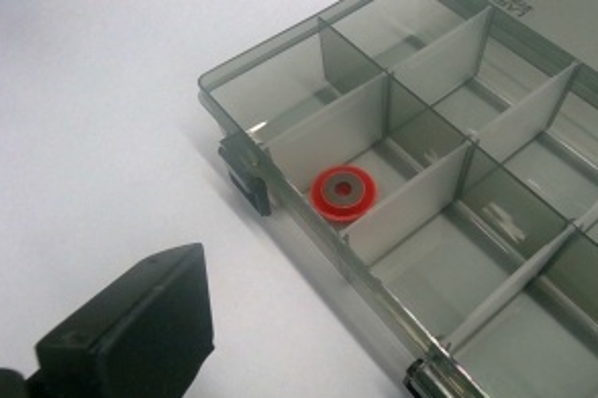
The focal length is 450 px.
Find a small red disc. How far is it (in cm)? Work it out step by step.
Location: (341, 192)
Edge pixels: (311, 193), (376, 193)
Apparent size = 376 − 311 = 65 px
Actual size ≈ 2.9 cm
Depth = focal length × actual size ÷ apparent size = 450 × 2.9 ÷ 65 = 20.1 cm
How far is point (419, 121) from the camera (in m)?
0.185
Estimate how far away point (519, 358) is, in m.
0.170
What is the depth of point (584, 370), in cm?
16.7
